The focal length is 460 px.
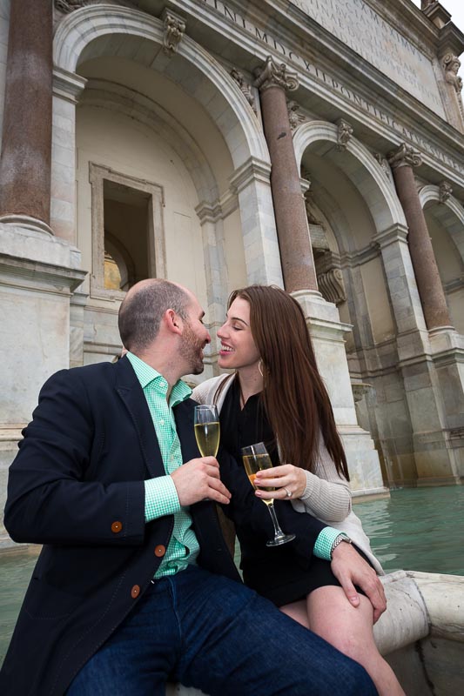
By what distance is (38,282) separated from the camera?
4883 millimetres

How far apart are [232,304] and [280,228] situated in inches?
259

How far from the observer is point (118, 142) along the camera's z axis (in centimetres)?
897

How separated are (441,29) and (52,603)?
19062mm

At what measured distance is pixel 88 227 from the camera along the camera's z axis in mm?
8031

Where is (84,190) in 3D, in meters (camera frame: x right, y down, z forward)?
(-2.59, -2.77, 8.16)

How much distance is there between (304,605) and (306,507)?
30 cm

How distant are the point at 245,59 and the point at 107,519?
31.9 ft

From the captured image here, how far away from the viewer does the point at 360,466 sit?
725cm

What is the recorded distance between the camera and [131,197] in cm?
930

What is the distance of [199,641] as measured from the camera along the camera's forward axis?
3.90ft

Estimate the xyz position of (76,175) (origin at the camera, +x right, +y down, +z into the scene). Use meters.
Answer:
(-2.73, -3.03, 8.12)

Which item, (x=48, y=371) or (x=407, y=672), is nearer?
(x=407, y=672)

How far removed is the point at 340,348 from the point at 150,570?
7.04 meters

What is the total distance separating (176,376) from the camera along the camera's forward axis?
167 centimetres

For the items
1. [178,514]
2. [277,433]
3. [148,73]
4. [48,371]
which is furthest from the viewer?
[148,73]

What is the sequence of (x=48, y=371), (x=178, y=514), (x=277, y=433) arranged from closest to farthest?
(x=178, y=514)
(x=277, y=433)
(x=48, y=371)

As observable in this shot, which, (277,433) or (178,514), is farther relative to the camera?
(277,433)

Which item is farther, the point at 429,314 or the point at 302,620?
the point at 429,314

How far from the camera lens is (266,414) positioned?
6.16ft

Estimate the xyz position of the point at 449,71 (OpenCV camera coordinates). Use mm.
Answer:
(7305, -9277, 15547)

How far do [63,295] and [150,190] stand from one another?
482 cm

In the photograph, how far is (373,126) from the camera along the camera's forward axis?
35.8 feet
